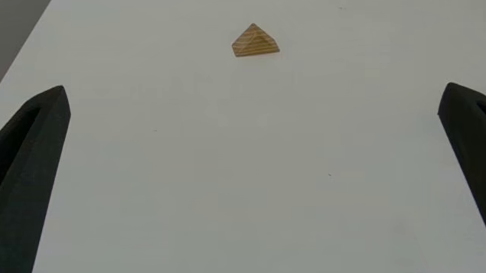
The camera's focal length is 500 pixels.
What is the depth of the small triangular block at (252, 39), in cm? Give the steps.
Physical span ≈ 4.1 cm
Edge pixels: (233, 42), (271, 37)
Apparent span = sqrt((271 - 233)^2 + (42 - 37)^2) = 38 px
Distance = focal length * physical span / apparent span = 500 * 4.1 / 38 = 53.9 cm
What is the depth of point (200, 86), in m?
0.48
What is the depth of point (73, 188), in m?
0.39
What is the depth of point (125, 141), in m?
0.43
